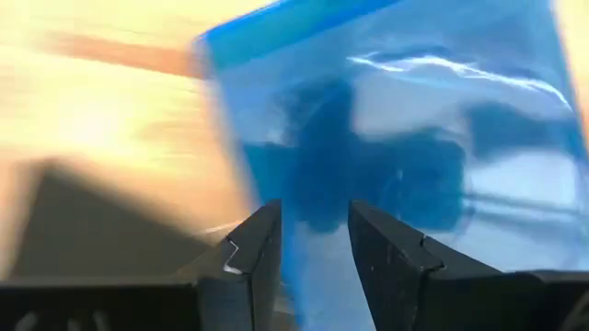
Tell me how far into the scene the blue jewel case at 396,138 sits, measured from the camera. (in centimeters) about 13.5 cm
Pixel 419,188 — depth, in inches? about 5.4 in
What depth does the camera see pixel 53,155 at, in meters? about 0.166 m
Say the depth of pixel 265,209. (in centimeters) about 9.5 cm
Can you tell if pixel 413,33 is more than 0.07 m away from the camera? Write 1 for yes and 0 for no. 1
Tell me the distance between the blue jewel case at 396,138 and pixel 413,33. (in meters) about 0.046 m
